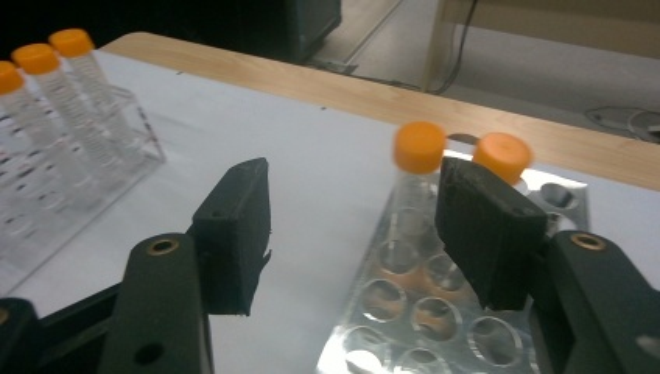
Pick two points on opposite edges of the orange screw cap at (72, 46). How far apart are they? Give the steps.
Real span: about 1.8 cm
Opposite edges: (67, 30), (76, 57)
Apparent span = sqrt((76 - 67)^2 + (57 - 30)^2) = 28 px
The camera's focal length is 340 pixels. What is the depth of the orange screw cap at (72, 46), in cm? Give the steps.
Distance = focal length * real span / apparent span = 340 * 1.8 / 28 = 21.9 cm
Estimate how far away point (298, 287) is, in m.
0.230
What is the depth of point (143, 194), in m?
0.288
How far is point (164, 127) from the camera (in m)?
0.350
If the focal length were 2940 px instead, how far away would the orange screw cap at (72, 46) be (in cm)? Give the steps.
Distance = focal length * real span / apparent span = 2940 * 1.8 / 28 = 189.0 cm
